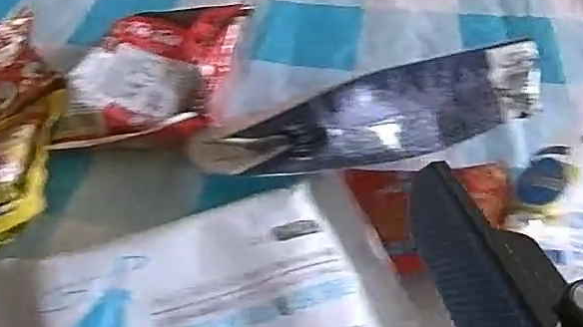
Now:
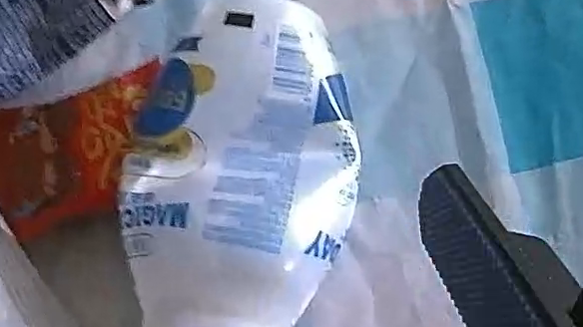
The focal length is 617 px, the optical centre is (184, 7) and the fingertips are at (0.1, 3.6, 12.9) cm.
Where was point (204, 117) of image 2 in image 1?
[569, 198]
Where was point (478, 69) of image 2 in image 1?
out of view
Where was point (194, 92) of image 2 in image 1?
[565, 180]
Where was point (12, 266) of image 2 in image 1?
[382, 290]
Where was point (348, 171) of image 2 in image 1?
out of view
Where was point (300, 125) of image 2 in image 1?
out of view
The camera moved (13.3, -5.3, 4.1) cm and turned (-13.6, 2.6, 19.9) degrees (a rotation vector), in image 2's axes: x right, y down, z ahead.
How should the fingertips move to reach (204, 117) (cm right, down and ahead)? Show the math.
Same point in image 1: (569, 198)
Lens distortion: too large to triangulate
Depth ~ 15.3 cm
Right of the camera = (x - centre x) * depth / focal length = (204 - 184) * 15.3 / 617 = 0.5 cm
Down from the camera = (y - centre y) * depth / focal length = (117 - 7) * 15.3 / 617 = 2.7 cm
From the fingertips = (right, down, depth) - fingertips = (0.5, 2.7, 15.3) - (0.1, 3.6, 12.9) = (0.4, -0.9, 2.4) cm
Is that point where the fingertips would close? no
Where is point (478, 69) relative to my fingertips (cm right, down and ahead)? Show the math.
Same point in image 1: out of view, so can't triangulate
Depth ~ 16.1 cm
Right of the camera ~ 8.4 cm
Down from the camera ~ 1.8 cm
From the fingertips = (right, down, depth) - fingertips = (8.4, 1.8, 16.1) - (0.1, 3.6, 12.9) = (8.3, -1.8, 3.2) cm
Is that point where the fingertips would close? no
